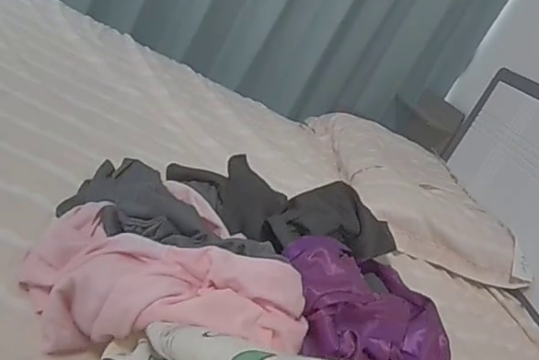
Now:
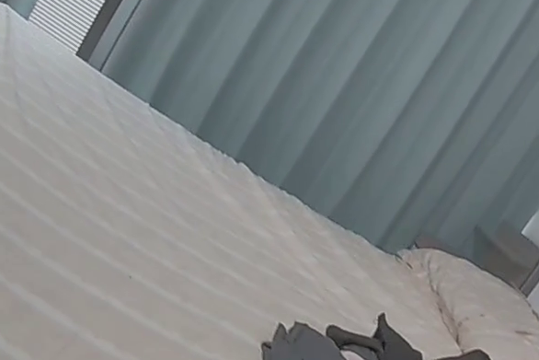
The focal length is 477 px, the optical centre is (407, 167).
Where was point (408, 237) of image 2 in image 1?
[322, 108]
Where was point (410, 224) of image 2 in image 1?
[324, 95]
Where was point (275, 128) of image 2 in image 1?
[170, 2]
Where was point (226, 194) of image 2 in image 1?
[94, 57]
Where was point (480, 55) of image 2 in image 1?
out of view
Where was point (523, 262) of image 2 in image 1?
[445, 128]
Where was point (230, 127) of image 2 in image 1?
[121, 5]
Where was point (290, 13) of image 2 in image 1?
out of view
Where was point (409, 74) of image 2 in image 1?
out of view
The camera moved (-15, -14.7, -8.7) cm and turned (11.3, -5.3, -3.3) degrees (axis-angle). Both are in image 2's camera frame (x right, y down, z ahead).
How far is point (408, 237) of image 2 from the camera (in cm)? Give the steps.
Match in image 1: (322, 108)
Lens distortion: small
Without the rotation = (322, 108) rotated by (-11.3, 5.3, 3.3) degrees = (368, 199)
Disparity in x = 368 - 408 = -40 px
Pixels from centre = 368 - 407 = -39 px
Depth = (focal length × move right - pixels from centre × move ahead) / disparity = (477 × (-15) - (-39) × (-8.7)) / (-40) = (-7155 - 339.3) / (-40) = -7494.3 / (-40) = 187.4 cm
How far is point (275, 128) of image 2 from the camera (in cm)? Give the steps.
Match in image 1: (170, 2)
Lens distortion: too large to triangulate
Estimated depth ≈ 165.3 cm
